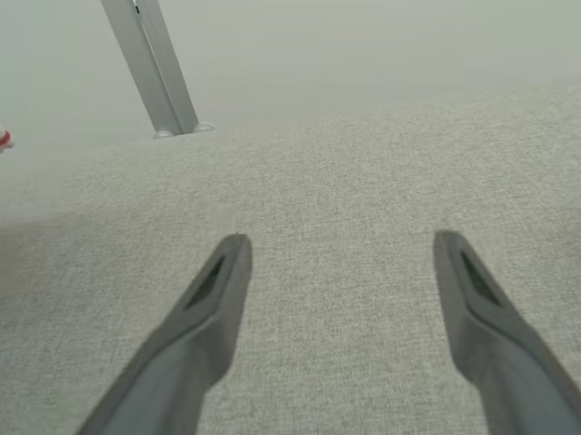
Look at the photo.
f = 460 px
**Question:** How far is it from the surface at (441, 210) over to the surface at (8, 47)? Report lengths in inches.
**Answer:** Estimated: 27.3 in.

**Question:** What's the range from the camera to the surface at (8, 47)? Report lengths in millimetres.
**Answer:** Around 680 mm.

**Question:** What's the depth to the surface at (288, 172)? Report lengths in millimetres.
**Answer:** Roughly 317 mm.

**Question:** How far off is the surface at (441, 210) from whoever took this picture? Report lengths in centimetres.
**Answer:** Its depth is about 25.6 cm.

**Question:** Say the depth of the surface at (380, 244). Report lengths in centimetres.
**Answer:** 24.2 cm, roughly.

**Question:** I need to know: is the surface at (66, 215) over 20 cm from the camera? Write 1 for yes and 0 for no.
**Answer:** 1

